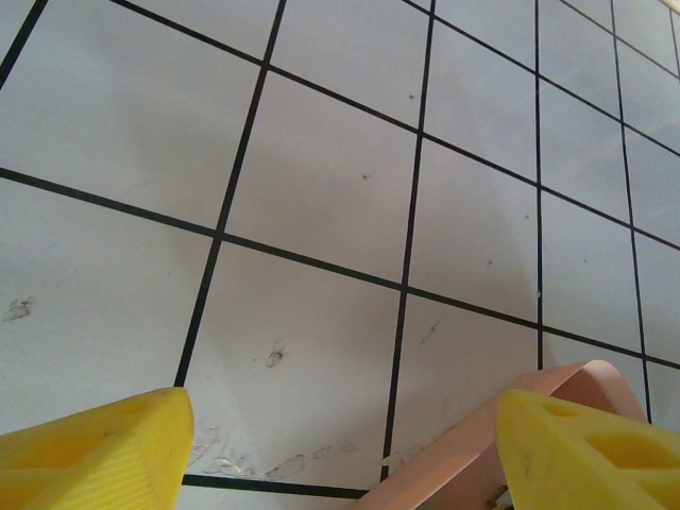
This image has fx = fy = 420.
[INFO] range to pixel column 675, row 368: 30.6 centimeters
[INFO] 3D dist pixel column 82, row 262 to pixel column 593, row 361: 24.0 centimeters
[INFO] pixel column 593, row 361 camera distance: 21.0 centimeters
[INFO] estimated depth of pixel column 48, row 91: 17.7 centimeters
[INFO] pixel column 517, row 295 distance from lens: 25.8 centimeters
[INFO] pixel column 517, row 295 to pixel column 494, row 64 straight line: 17.3 centimeters
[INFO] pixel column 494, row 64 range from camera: 30.7 centimeters
